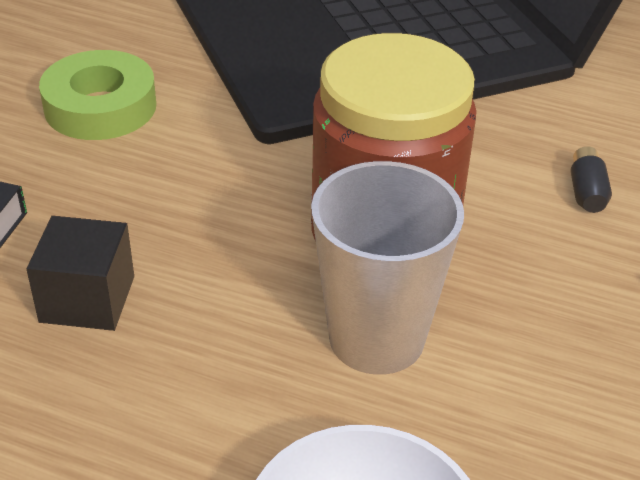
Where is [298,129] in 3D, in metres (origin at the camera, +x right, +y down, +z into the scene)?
(-0.013, -0.065, 0.624)

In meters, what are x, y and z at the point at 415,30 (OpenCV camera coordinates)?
(0.062, -0.137, 0.699)

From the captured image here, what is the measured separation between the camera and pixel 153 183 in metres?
0.598

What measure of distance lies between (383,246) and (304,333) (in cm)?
5.7

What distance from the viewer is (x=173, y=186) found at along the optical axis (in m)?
0.596

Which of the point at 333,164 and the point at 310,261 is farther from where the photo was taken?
the point at 310,261

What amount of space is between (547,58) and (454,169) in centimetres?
20.8

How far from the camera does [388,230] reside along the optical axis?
1.646 feet

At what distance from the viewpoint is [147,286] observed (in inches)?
21.17

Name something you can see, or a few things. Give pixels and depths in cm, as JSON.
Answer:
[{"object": "cup", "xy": [382, 288], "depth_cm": 44.9}]

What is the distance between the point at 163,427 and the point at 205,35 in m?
0.307

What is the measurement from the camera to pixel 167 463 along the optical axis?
45.9 cm

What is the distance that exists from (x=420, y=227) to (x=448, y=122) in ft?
0.163

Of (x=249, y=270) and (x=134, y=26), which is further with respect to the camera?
(x=134, y=26)

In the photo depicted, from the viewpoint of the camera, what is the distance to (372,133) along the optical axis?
19.05 inches

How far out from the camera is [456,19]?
71.0cm

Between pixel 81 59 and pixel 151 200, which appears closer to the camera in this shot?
pixel 151 200

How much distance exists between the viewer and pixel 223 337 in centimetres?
51.3
